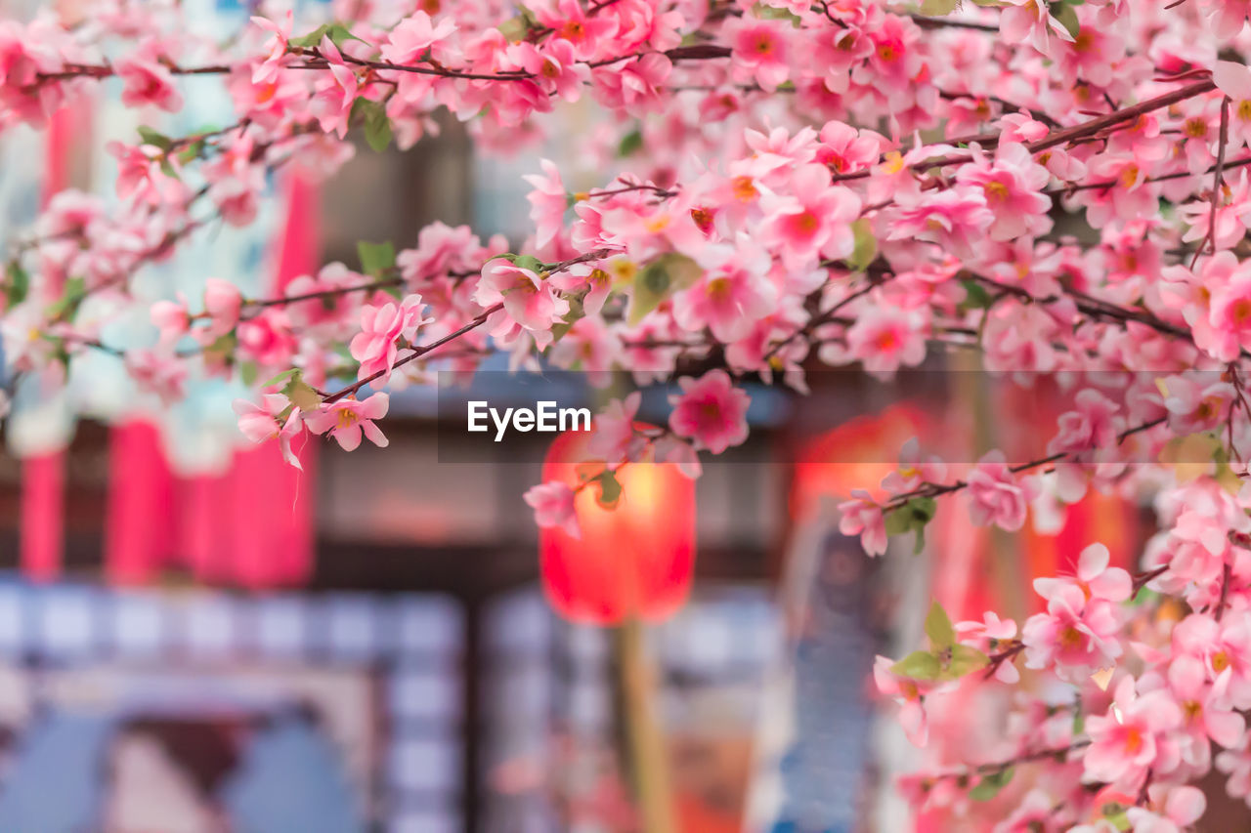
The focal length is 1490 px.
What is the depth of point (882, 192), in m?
0.660
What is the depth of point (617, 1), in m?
0.753
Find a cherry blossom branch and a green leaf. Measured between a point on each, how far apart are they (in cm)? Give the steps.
Cherry blossom branch: pixel (1064, 132), depth: about 70.5 cm
Green leaf: pixel (661, 283), depth: about 58.7 cm
Gap in the image plane: about 21.1 cm
Depth gap = 70.5 - 58.7 = 11.8 cm
Distance = sqrt(gap in the image plane^2 + depth gap^2) = sqrt(21.1^2 + 11.8^2) = 24.2 cm
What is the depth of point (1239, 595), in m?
0.719
